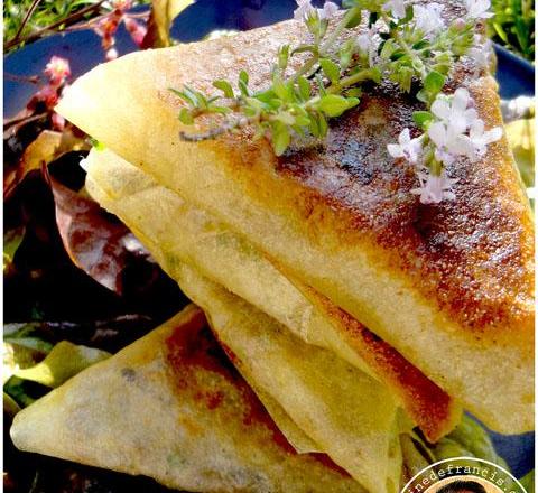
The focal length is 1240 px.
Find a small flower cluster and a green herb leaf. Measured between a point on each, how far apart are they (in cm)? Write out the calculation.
Small flower cluster: at (444, 143), depth ≈ 22.1 cm
Green herb leaf: at (62, 364), depth ≈ 30.3 cm
Difference across the image ≈ 9.4 cm
Depth difference = 30.3 − 22.1 = 8.2 cm
Distance = √(difference across the image² + depth difference²) = √(9.4² + 8.2²) = 12.5 cm
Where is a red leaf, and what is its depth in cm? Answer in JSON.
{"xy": [91, 235], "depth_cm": 31.5}
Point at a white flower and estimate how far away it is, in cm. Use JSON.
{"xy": [455, 110], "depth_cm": 22.0}
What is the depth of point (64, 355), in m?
0.304
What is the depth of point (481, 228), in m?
0.236
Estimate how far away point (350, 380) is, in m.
0.269
